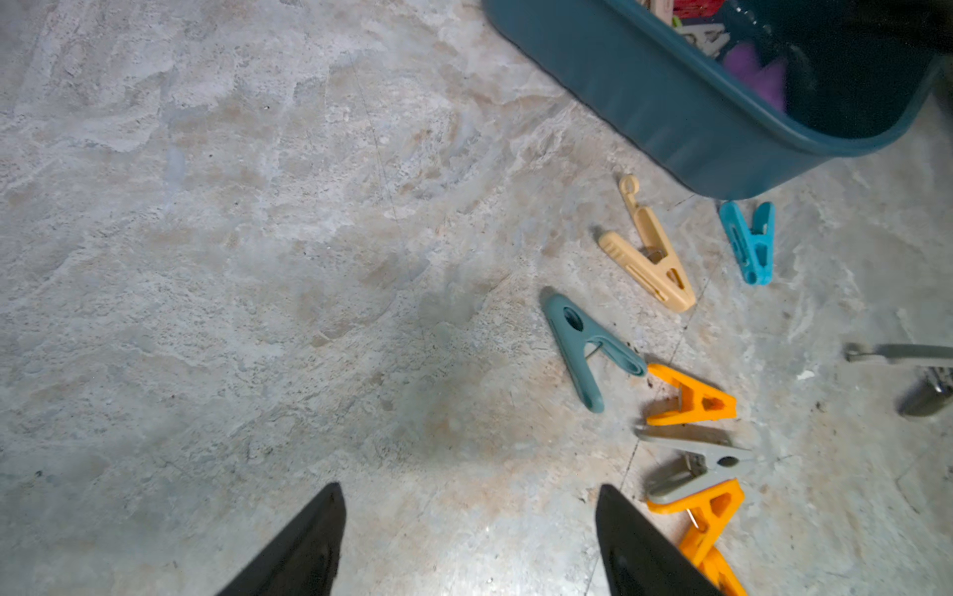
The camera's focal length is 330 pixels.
If I push the grey clothespin at 716,462 from its left side, will it move away from the centre or toward the centre of the photo?
Answer: Away from the centre
Of right or left, which half of the picture contains the grey clothespin at 716,462?
Answer: Right
In a top-to-bottom list of what's in the photo, would the teal clothespin at 577,332 be placed ahead of the grey clothespin at 716,462?
Answer: Yes
If the picture were flipped upside down, would the grey clothespin at 716,462 be below the teal clothespin at 577,332?
Answer: No
